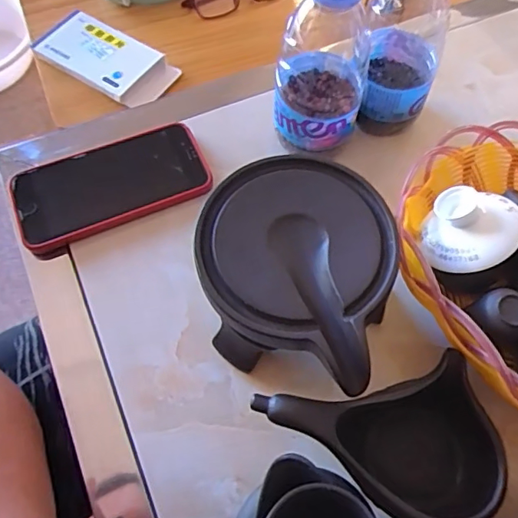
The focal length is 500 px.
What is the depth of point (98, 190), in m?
0.372
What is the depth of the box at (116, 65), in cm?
52.9
